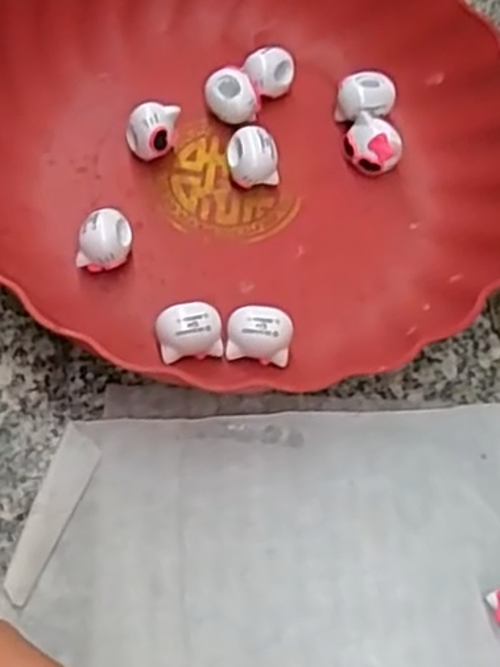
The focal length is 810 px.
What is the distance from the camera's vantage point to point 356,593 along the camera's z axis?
11.73 inches

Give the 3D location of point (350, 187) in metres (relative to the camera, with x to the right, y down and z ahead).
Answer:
(0.044, -0.067, 0.393)

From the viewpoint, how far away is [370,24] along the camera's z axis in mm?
418

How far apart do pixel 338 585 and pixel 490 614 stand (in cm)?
5.5

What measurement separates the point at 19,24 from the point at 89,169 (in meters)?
0.071

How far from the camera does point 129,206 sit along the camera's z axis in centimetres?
36.5

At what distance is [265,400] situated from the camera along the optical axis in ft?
1.078

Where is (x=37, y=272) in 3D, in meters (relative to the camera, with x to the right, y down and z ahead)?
(-0.092, -0.026, 0.340)

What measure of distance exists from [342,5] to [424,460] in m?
0.230

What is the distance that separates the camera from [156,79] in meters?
0.413

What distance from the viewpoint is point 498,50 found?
0.382 m

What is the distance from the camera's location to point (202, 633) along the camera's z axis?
28.0 centimetres

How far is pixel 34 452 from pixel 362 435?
12.9cm

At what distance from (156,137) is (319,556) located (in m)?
0.190

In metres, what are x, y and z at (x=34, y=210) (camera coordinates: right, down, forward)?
(-0.096, -0.054, 0.352)

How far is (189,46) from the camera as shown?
42.2cm

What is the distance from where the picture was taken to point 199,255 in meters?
0.356

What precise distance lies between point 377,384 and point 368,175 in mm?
107
